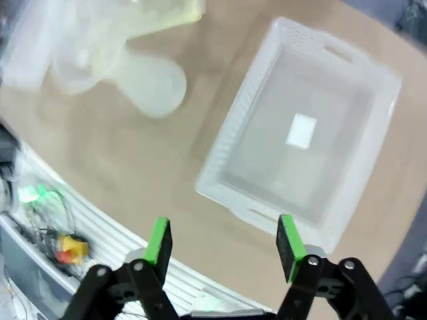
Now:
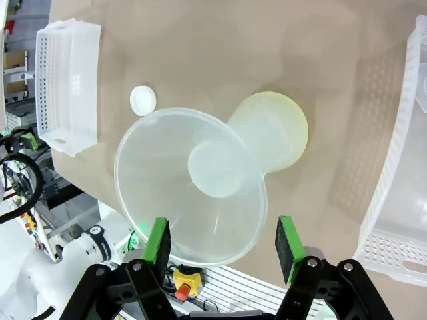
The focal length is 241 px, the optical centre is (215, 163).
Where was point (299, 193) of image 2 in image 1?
[171, 143]
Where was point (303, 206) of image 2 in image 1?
[173, 155]
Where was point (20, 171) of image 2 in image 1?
out of view
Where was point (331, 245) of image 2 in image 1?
[191, 196]
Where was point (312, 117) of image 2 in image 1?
[193, 87]
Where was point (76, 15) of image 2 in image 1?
out of view
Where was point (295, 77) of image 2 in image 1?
[190, 59]
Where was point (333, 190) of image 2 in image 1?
[197, 144]
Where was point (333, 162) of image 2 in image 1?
[201, 121]
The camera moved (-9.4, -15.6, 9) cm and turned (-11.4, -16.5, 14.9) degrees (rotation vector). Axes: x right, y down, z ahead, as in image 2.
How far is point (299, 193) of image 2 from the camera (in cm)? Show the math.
In image 1: (171, 143)
Lens distortion: small
Corrected for the turn = (171, 143) rotated by (11.4, 16.5, -14.9) degrees = (230, 97)
Shift in y = 97 - 193 = -96 px
Pixels from centre = 97 - 163 = -66 px
Depth = (focal length * move down - pixels from centre * move ahead) / shift = (241 * (-15.6) - (-66) * 9) / (-96) = (-3759.6 - (-594)) / (-96) = -3165.6 / (-96) = 33.0 cm
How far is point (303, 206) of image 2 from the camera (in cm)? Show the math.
In image 1: (173, 155)
Lens distortion: too large to triangulate
Depth by eye ~ 33.1 cm
